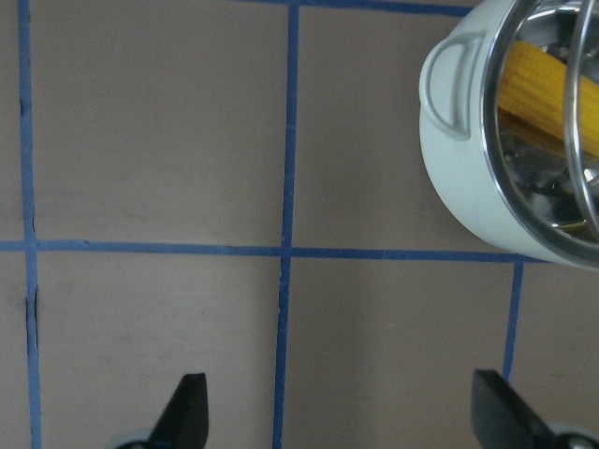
Where does the pot seen at (x=467, y=196) sit, left or right, with respect to the gripper?
Answer: From what I can see, right.
Tool tip moves 10 centimetres along its heading. Still short of the pot seen at (x=467, y=196) afterwards? Return a boolean.
Answer: True
